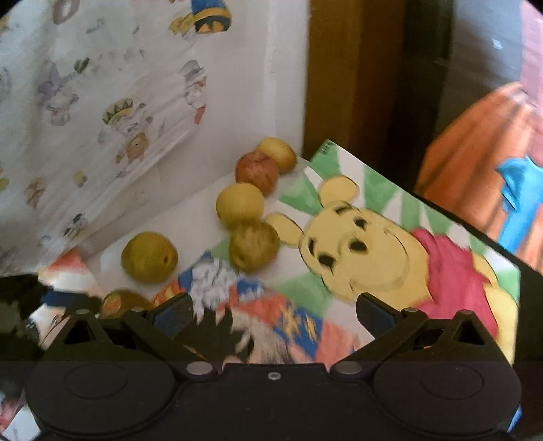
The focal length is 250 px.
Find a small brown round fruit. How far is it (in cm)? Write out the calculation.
Position in the image: (253, 248)
Edges: (229, 247), (279, 247)
Apparent span = 279 − 229 = 50 px
Real span ≈ 4.9 cm
Depth = focal length × real span / apparent span = 250 × 4.9 / 50 = 24.5 cm
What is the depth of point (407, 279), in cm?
25.6
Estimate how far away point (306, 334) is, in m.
0.204
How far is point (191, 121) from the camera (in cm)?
27.7
